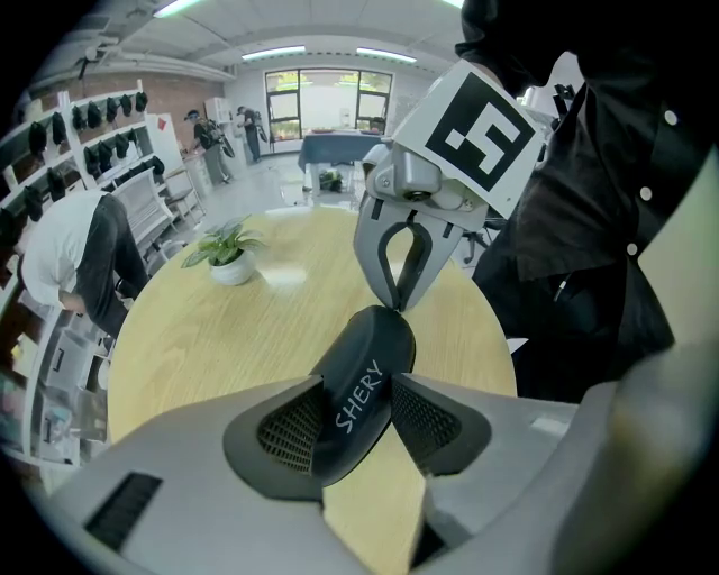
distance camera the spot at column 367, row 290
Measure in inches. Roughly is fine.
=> I'd estimate 9 in.
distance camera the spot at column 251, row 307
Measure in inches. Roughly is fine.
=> I'd estimate 8 in.
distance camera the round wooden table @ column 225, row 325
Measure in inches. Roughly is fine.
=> I'd estimate 7 in.
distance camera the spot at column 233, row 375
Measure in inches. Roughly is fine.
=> I'd estimate 6 in.
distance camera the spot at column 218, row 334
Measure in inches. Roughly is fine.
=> I'd estimate 7 in.
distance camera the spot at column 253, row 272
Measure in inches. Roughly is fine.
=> I'd estimate 9 in.
